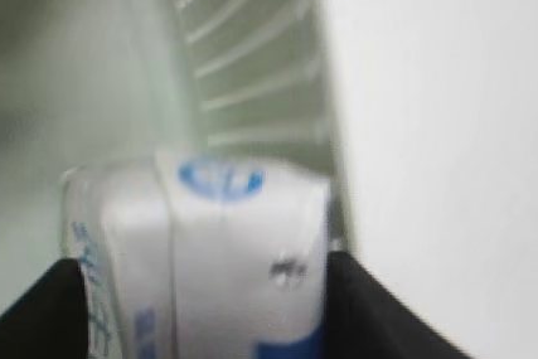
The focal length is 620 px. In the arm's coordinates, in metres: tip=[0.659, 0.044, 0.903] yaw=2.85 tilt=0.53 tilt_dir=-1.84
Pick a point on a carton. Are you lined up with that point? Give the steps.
Carton: pixel (202, 316)
Where the gripper would land: (204, 308)
Offset right in the image ≈ -0.001 m
Offset up in the image ≈ 0.001 m
Image right, in the arm's axes = (cos(yaw), sin(yaw)) = (cos(2.85), sin(2.85)) = (-0.958, 0.287)
Image up, in the arm's axes = (-sin(yaw), cos(yaw)) = (-0.287, -0.958)
Move = offset right × image right + offset up × image up = -0.001 × (-0.958, 0.287) + 0.001 × (-0.287, -0.958) = (0.001, -0.001) m
Target = tip + move = (0.659, 0.044) + (0.001, -0.001) = (0.660, 0.043) m
Distance to move = √(0.001² + (-0.001)²) = 0.001 m
Lined up (within 0.02 m)? 0.001 < 0.02, so yes
